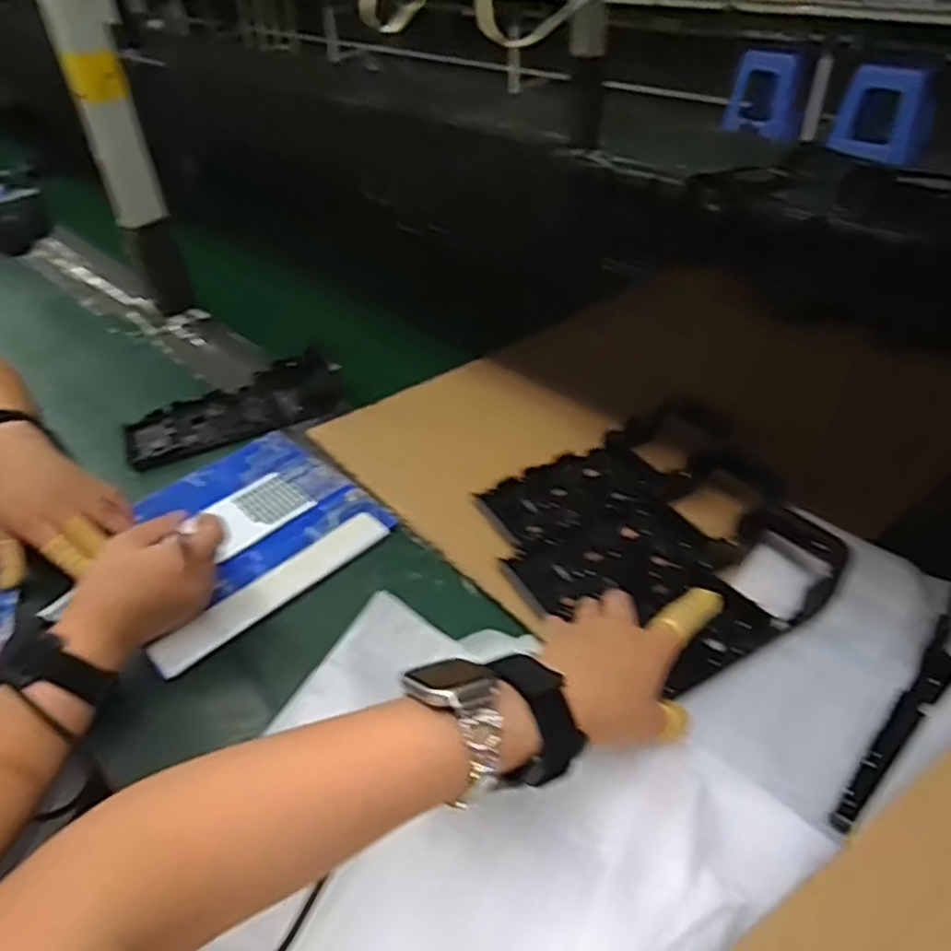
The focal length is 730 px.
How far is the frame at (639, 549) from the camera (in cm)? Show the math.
Edges: (535, 611), (772, 474)
Physical span ~ 21.1 cm
Span in pixels = sqrt((772 - 535)**2 + (611 - 474)**2) = 274 px
Depth = focal length * physical span / span in pixels = 730 * 21.1 / 274 = 56.2 cm
